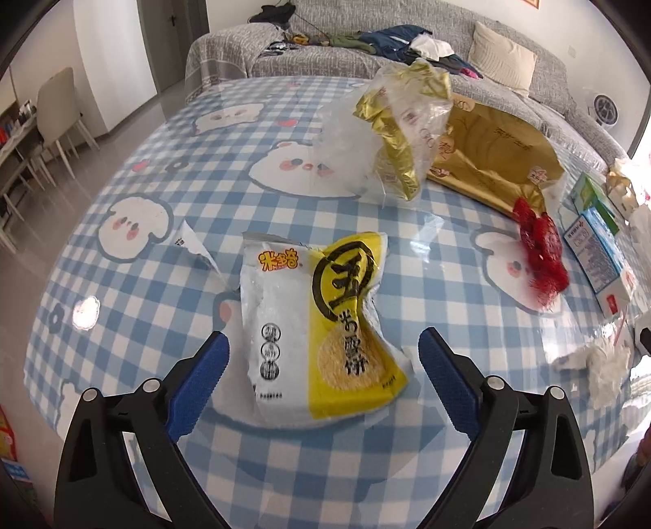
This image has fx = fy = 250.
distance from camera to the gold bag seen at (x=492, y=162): 191 mm
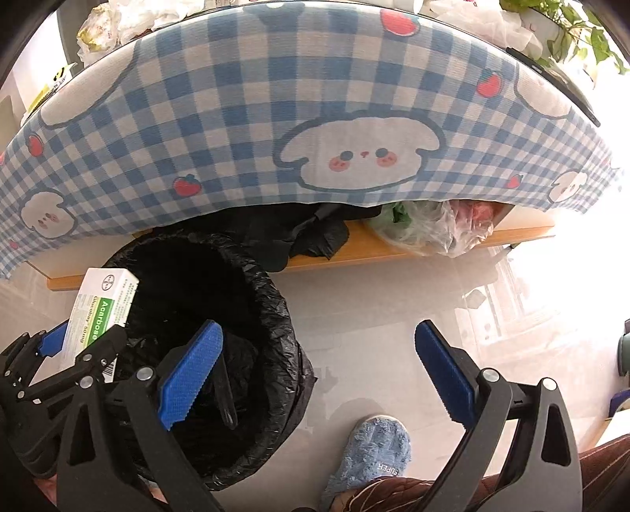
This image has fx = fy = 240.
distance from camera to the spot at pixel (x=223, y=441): 219 mm
